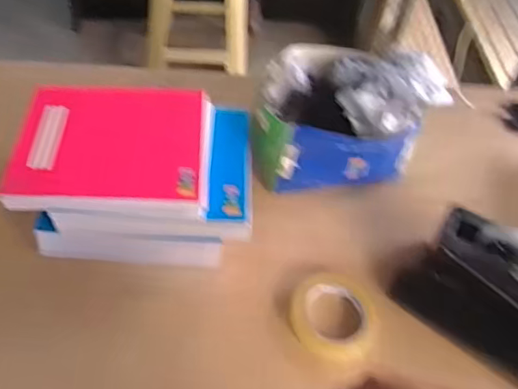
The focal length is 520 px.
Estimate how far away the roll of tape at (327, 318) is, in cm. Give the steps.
Edge pixels: (332, 274), (332, 363)
Actual span ~ 11.3 cm
Apparent span = 363 - 274 = 89 px
Distance from the camera = focal length * actual span / apparent span = 520 * 11.3 / 89 = 66.0 cm
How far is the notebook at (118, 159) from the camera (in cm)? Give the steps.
Edge pixels: (11, 151), (208, 158)
Actual span ~ 26.3 cm
Apparent span = sqrt((208 - 11)**2 + (158 - 151)**2) = 197 px
Distance from the camera = focal length * actual span / apparent span = 520 * 26.3 / 197 = 69.4 cm
